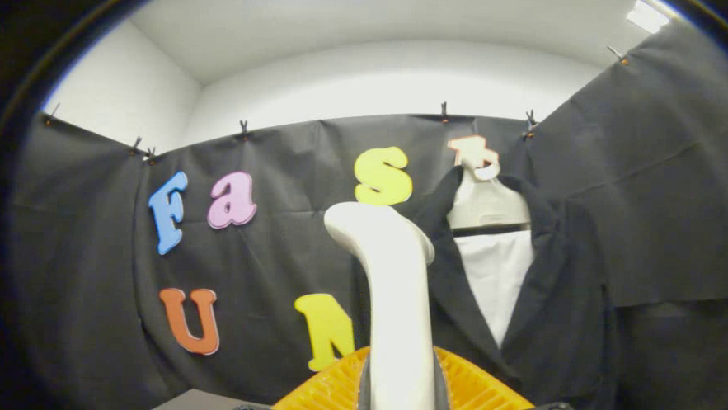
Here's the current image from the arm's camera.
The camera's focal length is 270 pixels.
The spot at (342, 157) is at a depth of 36.6 inches.
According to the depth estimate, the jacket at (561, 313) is 10.5 inches from the camera.
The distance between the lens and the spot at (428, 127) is 38.6 inches.
